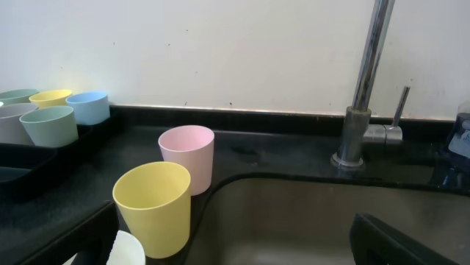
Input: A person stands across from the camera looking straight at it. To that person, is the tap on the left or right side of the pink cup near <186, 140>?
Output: left
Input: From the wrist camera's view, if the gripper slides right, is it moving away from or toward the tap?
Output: toward
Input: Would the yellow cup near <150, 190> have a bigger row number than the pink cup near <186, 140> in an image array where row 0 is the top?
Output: yes
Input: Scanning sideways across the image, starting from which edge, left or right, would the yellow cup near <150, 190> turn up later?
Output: right
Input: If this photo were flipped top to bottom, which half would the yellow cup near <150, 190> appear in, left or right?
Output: left
